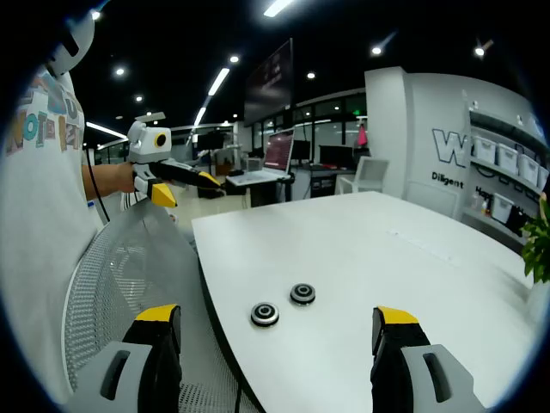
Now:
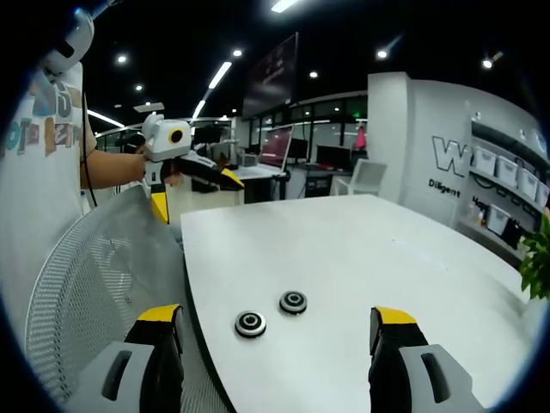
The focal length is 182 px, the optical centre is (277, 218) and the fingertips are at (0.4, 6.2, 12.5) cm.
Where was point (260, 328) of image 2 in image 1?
[274, 317]
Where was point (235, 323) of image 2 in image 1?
[251, 313]
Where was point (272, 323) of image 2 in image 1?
[284, 313]
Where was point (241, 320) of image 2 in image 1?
[257, 311]
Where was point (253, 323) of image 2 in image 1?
[267, 313]
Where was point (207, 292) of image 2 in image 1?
[222, 288]
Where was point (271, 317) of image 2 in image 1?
[283, 308]
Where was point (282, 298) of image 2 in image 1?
[292, 290]
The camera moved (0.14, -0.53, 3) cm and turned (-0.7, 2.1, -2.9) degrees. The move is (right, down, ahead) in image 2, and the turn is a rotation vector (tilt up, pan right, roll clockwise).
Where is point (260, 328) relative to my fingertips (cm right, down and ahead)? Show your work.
Match in image 1: (274, 317)
Lens distortion: too large to triangulate
Estimated depth ≈ 20.9 cm
Right of the camera ≈ -2.2 cm
Down from the camera ≈ 14.6 cm
Offset = (right, down, depth) − fingertips = (-2.2, 14.6, 20.9) − (0.4, 6.2, 12.5) = (-2.6, 8.4, 8.4) cm
Would the fingertips close on that exact spot? no
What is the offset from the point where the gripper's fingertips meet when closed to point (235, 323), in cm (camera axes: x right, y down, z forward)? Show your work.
Match in image 1: (251, 313)
Lens distortion: too large to triangulate
Estimated depth ≈ 21.5 cm
Right of the camera ≈ -5.6 cm
Down from the camera ≈ 14.3 cm
Offset = (right, down, depth) − fingertips = (-5.6, 14.3, 21.5) − (0.4, 6.2, 12.5) = (-6.0, 8.1, 9.0) cm
Would the fingertips close on that exact spot? no
